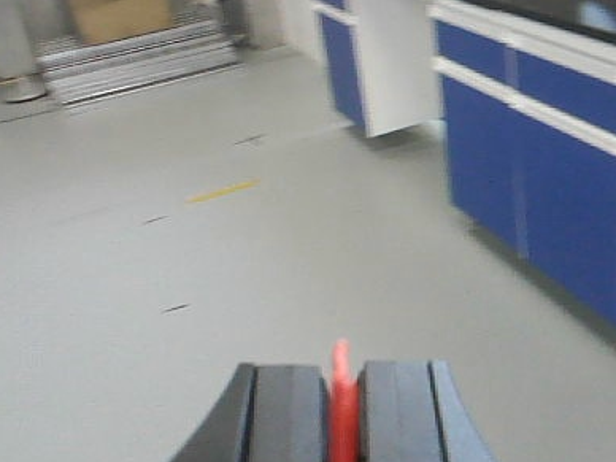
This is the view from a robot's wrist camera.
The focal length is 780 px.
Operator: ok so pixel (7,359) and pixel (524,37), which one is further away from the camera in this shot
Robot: pixel (7,359)
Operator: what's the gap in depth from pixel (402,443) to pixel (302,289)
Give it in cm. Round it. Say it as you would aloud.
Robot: two hundred three centimetres
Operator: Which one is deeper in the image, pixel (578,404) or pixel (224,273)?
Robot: pixel (224,273)
